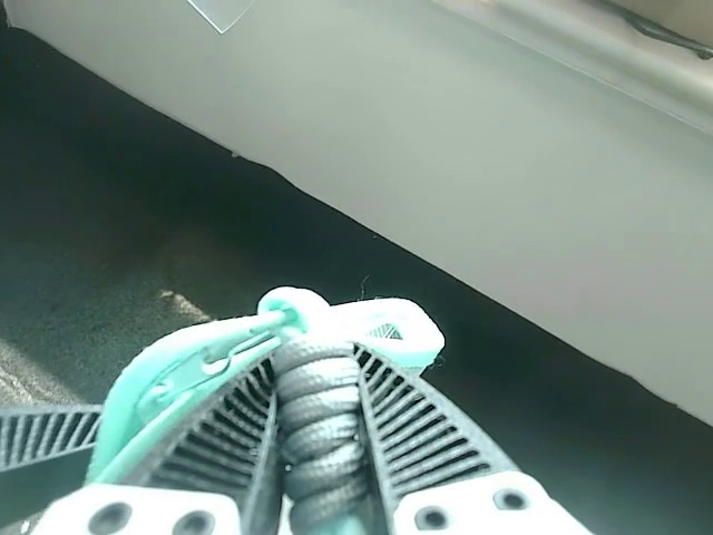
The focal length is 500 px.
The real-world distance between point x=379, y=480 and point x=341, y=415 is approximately 2.3 centimetres.
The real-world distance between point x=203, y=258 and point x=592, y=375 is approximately 38.6 centimetres.
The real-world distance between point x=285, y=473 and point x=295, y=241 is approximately 42.5 centimetres.
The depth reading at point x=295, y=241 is 51.4 centimetres.
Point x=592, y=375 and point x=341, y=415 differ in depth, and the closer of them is point x=341, y=415.
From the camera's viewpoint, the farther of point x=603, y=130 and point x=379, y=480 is point x=603, y=130.
